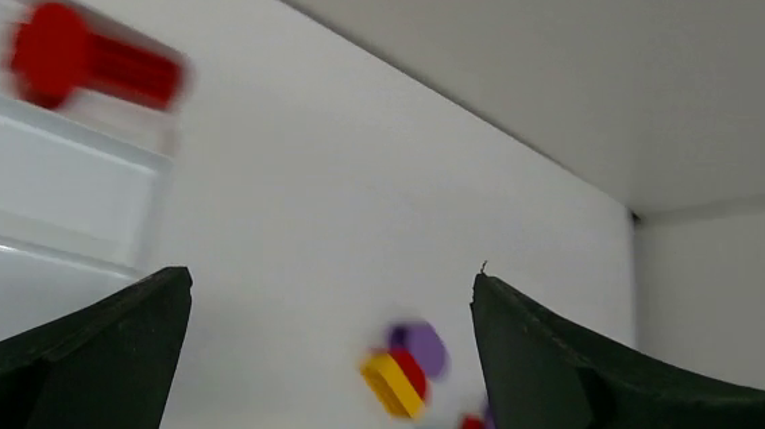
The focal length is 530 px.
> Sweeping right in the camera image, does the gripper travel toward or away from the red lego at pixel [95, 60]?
away from
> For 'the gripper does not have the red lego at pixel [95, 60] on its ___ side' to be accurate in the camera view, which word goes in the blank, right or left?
right
